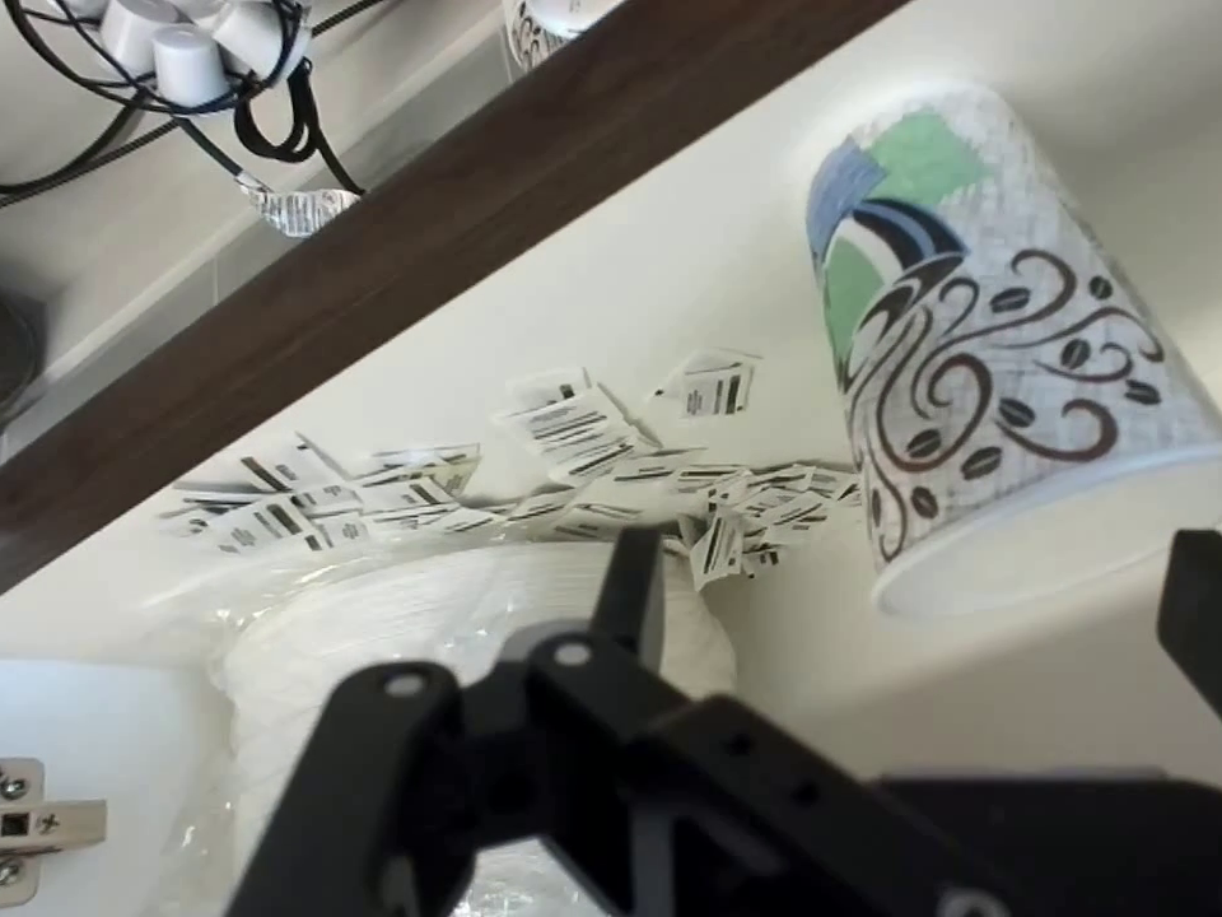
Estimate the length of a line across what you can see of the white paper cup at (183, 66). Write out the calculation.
Physical size ≈ 4.4 cm
Edge pixels: (155, 73), (221, 57)
Apparent size = √((221 - 155)² + (73 - 57)²) = 68 px
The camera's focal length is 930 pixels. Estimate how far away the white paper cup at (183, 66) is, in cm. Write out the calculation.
Depth = focal length · physical size / apparent size = 930 · 4.4 / 68 = 60.2 cm
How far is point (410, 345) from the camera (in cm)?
27.0
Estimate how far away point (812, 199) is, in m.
0.241
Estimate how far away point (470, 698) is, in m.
0.113
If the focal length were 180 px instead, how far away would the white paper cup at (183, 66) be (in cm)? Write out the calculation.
Depth = focal length · physical size / apparent size = 180 · 4.4 / 68 = 11.6 cm
